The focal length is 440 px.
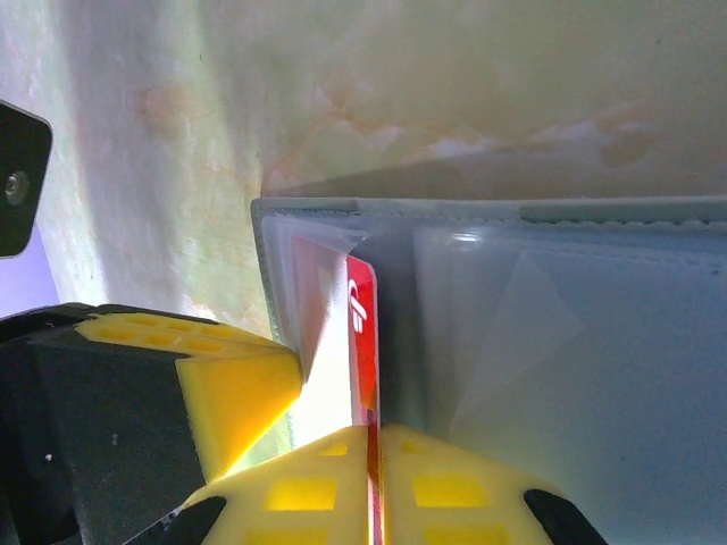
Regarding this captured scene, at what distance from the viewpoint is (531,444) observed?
8.9 cm

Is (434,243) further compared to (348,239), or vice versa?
(348,239)

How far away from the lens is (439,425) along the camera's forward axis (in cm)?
10.8

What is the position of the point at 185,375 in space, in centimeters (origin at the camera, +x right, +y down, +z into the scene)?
(-4.6, 2.6, 11.1)

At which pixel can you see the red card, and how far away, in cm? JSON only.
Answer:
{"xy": [361, 324], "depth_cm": 9.5}

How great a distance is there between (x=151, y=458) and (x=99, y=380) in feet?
0.077

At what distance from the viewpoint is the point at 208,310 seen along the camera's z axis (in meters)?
0.202

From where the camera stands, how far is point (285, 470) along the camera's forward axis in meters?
0.071

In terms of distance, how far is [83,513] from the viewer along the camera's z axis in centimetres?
11.0

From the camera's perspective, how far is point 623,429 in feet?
0.248

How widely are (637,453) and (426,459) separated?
0.037 m

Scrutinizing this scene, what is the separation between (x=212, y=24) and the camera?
0.142 m

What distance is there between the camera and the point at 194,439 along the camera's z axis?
113mm

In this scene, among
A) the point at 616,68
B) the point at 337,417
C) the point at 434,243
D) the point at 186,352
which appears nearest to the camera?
the point at 616,68

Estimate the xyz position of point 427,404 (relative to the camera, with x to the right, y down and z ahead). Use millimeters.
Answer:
(15, 32, 109)

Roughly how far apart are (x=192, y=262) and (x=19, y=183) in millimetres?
80

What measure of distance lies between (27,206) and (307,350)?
9.8 centimetres

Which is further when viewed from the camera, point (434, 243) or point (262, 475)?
point (434, 243)
